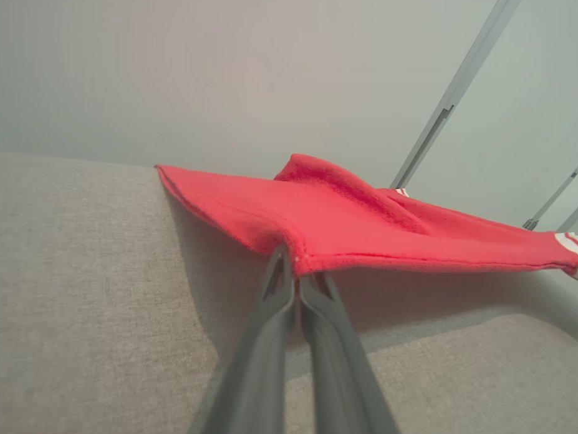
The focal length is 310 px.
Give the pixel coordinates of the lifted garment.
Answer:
(363,230)

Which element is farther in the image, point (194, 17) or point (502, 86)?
point (502, 86)

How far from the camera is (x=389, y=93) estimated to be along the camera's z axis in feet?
2.057

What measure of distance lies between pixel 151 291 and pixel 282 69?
17.65 inches

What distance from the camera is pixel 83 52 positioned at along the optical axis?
39.0 centimetres

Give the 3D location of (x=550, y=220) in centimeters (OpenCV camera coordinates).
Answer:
(106.5, 1.4, 119.7)

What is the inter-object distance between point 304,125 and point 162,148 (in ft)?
0.854

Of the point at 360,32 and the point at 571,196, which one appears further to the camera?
the point at 571,196

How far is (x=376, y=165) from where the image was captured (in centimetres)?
74.6

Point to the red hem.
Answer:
(433, 263)

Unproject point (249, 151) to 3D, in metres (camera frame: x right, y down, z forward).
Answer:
(-0.076, -0.123, 0.582)

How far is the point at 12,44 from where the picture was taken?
1.173ft

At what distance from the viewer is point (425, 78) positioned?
0.641 meters

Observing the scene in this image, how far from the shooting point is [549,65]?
746mm

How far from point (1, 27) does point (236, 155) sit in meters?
0.348

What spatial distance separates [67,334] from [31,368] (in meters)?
0.018

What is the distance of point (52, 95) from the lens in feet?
1.339

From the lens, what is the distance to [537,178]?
1.041 meters
